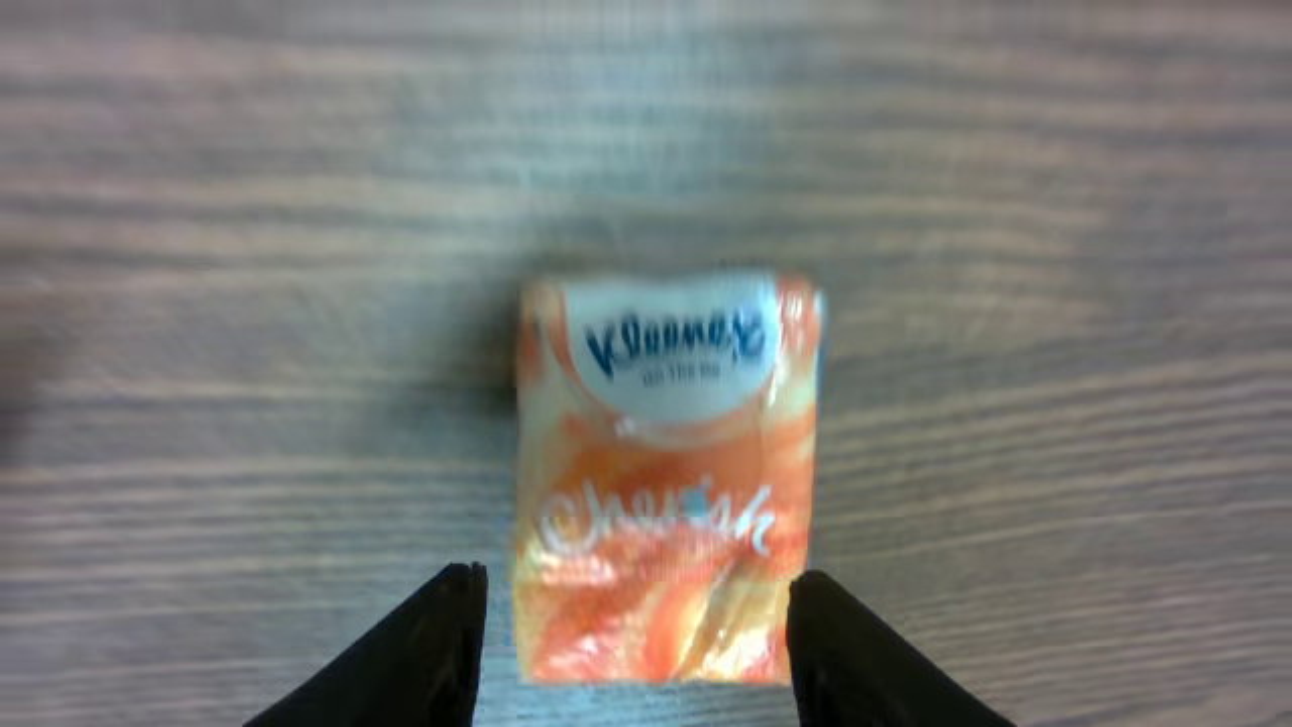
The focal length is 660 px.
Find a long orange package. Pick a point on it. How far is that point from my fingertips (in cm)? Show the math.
Where the fingertips would meet: at (638, 601), depth: about 9.5 cm
Long orange package: at (667, 364), depth: about 10.9 cm
Forward = object depth - fingertip depth = 10.9 - 9.5 = 1.4 cm
Right of the fingertips: about 0.5 cm
Down from the fingertips: about -3.4 cm
Straight-line distance = sqrt(forward^2 + right^2 + down^2) = sqrt(1.4^2 + 0.5^2 + (-3.4)^2) = 3.7 cm
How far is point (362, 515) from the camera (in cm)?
13.7
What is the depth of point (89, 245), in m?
0.126
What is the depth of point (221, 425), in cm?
13.2
